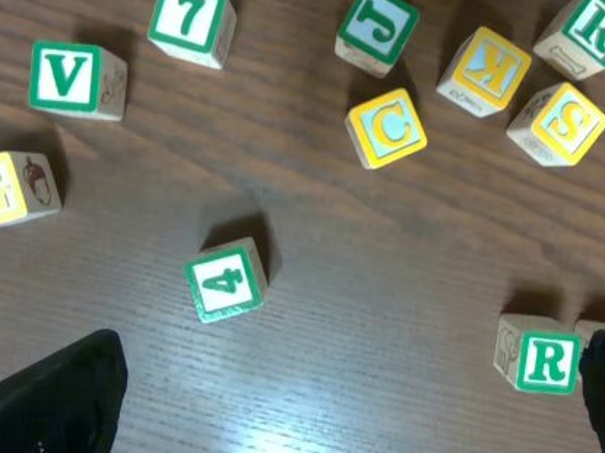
Question: Advance the TCP 30 centimetres along its approach direction: would it remain short of the yellow block located at <386, 130>? Answer yes or no.
Answer: No

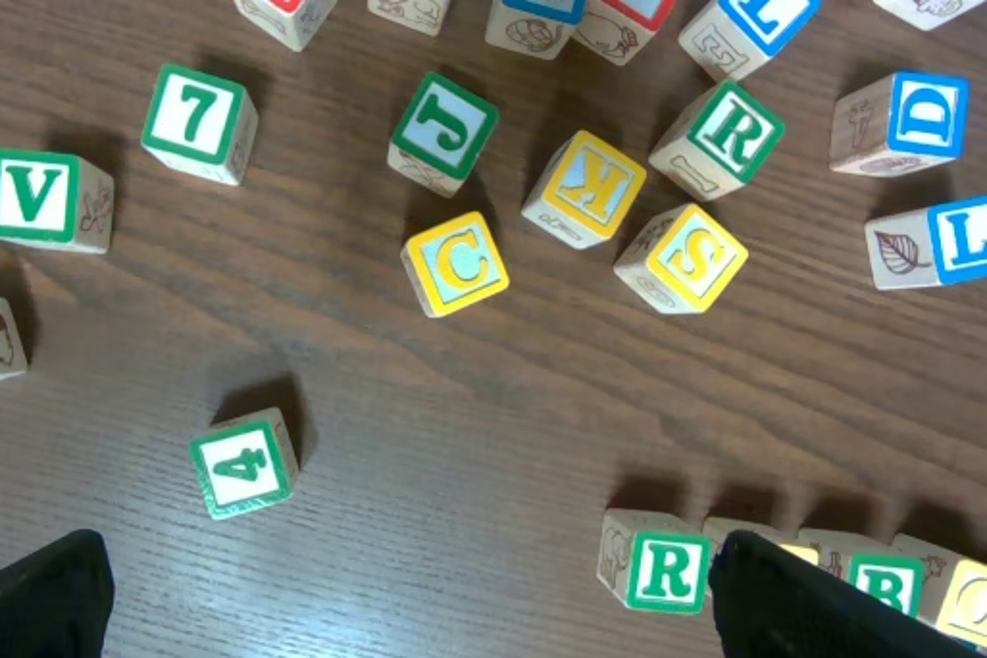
Question: Advance the TCP 24 centimetres along its approach direction: would it remain short of the yellow block located at <451, 253>? Answer yes or no.
Answer: No

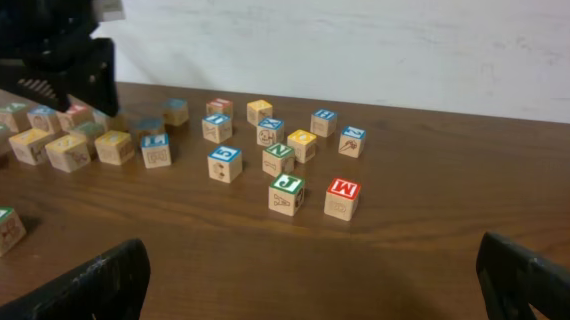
Question: Advance the TCP 70 centimetres along its approach direction: would it remain short of the yellow block located at <302, 136>? Answer yes or no.
Answer: No

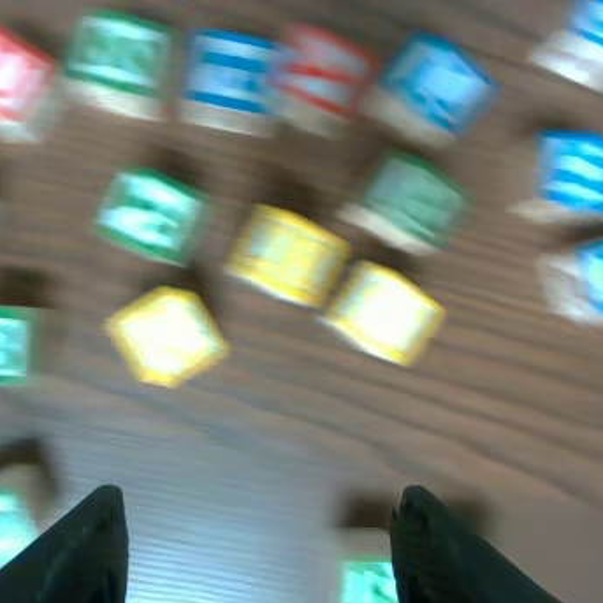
Question: Advance the TCP 20 centimetres along its approach direction: would it remain short of the yellow block located at <289, 255>? Answer yes or no.
Answer: No

